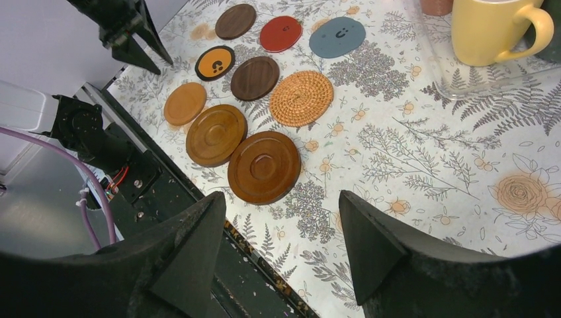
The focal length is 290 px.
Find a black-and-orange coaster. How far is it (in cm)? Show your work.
Location: (217, 59)
Edges: (197, 74), (233, 51)
Size in pixels = √((233 − 197)² + (74 − 51)²) = 43 px
True size ≈ 8.2 cm
Distance = focal length × true size / size in pixels = 290 × 8.2 / 43 = 55.3 cm
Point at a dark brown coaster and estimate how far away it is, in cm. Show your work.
Location: (256, 75)
Edges: (231, 90), (278, 67)
Size in pixels = √((278 − 231)² + (90 − 67)²) = 52 px
True size ≈ 8.8 cm
Distance = focal length × true size / size in pixels = 290 × 8.8 / 52 = 49.1 cm
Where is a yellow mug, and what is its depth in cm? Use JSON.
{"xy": [491, 22], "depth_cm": 28.7}
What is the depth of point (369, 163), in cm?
36.1
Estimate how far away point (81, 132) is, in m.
0.420
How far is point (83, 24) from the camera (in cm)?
63.2
